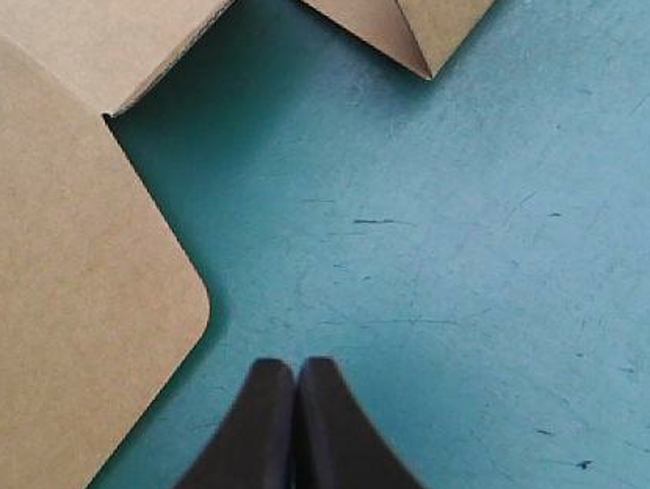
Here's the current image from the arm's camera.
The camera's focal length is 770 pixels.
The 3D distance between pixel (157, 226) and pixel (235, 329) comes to 2.2 in.
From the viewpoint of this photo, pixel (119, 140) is 13.9 in away.
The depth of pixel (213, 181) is 13.7 in.
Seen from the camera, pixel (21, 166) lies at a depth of 13.4 in.
